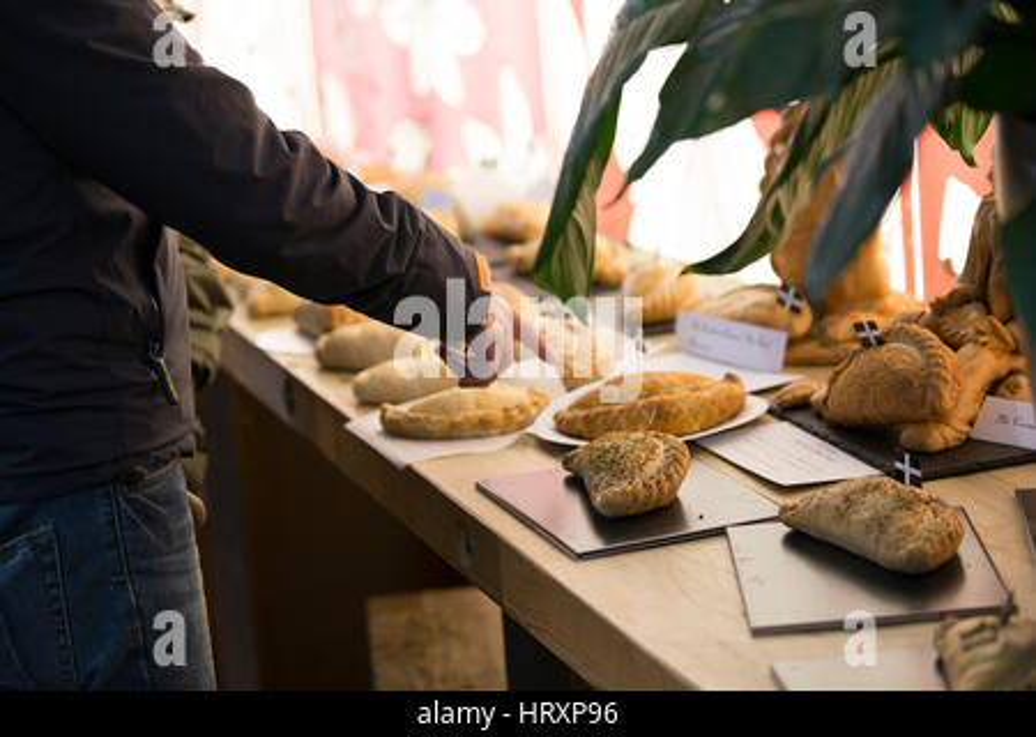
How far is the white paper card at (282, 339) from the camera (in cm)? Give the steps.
Edge pixels: (256, 336), (311, 342)
Physical span: about 9.0 cm
Span in pixels = sqrt((311 - 256)^2 + (342 - 336)^2) = 55 px
Focal length: about 1250 px
Depth = focal length * physical span / span in pixels = 1250 * 9.0 / 55 = 204.5 cm
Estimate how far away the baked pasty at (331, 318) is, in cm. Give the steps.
Edge pixels: (293, 314), (369, 318)
Physical span: about 12.0 cm
Span in pixels = sqrt((369 - 293)^2 + (318 - 314)^2) = 76 px
Depth = focal length * physical span / span in pixels = 1250 * 12.0 / 76 = 197.4 cm
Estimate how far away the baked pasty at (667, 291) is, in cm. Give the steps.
Edge pixels: (641, 318), (699, 277)
Physical span: about 11.0 cm
Span in pixels = sqrt((699 - 641)^2 + (318 - 277)^2) = 71 px
Depth = focal length * physical span / span in pixels = 1250 * 11.0 / 71 = 193.7 cm
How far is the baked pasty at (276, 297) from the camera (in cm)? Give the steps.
Edge pixels: (244, 300), (303, 300)
Physical span: about 10.7 cm
Span in pixels = 303 - 244 = 59 px
Depth = focal length * physical span / span in pixels = 1250 * 10.7 / 59 = 226.7 cm
